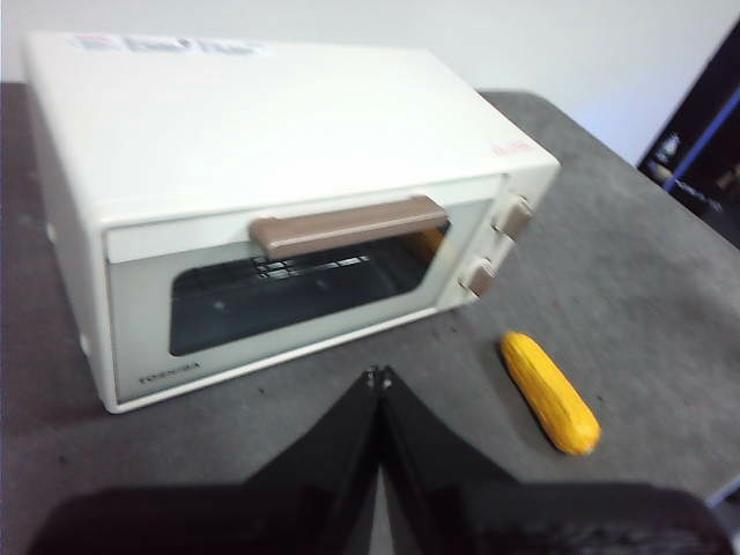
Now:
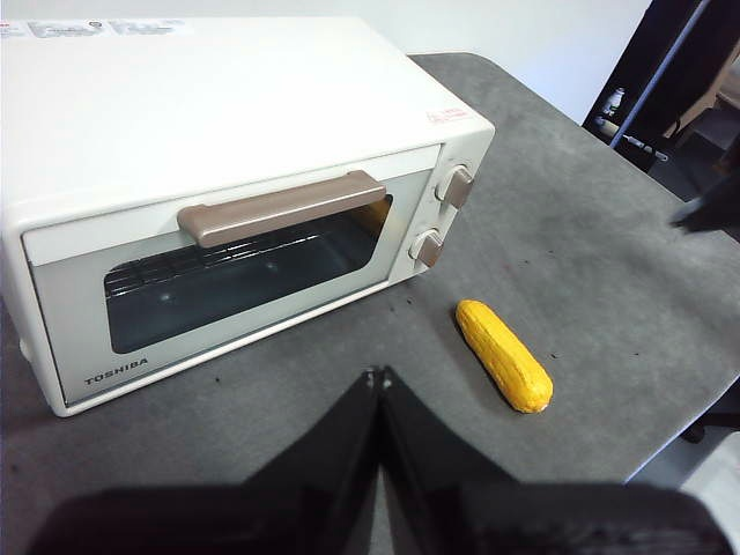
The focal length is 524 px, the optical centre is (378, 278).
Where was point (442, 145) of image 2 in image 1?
[504, 175]
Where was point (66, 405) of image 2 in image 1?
[118, 402]
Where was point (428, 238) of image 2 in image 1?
[480, 268]
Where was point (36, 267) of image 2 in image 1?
[112, 265]
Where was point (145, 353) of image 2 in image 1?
[198, 357]
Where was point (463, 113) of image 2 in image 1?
[526, 146]
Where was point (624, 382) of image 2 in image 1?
[674, 433]
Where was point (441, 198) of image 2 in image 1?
[497, 228]
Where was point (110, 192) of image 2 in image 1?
[189, 198]
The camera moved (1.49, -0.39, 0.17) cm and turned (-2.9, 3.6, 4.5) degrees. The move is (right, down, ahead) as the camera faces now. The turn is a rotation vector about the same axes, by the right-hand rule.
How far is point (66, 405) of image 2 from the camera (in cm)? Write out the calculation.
In image 1: (118, 402)
Lens distortion: small
With the camera's turn undone = (118, 402) rotated by (2.9, -3.6, -4.5) degrees = (89, 400)
Disparity in x = 89 - 66 = 23 px
Pixels from centre = 89 - 378 = -289 px
Depth = (focal length * move right - pixels from centre * move ahead) / disparity = (524 * 1.49 - (-289) * 0.17) / 23 = (780.76 - (-49.13)) / 23 = 829.89 / 23 = 36.1 cm
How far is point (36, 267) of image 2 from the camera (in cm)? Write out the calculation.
In image 1: (112, 265)
Lens distortion: small
With the camera's turn undone = (112, 265) rotated by (2.9, -3.6, -4.5) degrees = (67, 261)
Disparity in x = 67 - 36 = 31 px
Pixels from centre = 67 - 378 = -311 px
Depth = (focal length * move right - pixels from centre * move ahead) / disparity = (524 * 1.49 - (-311) * 0.17) / 31 = (780.76 - (-52.87)) / 31 = 833.63 / 31 = 26.9 cm
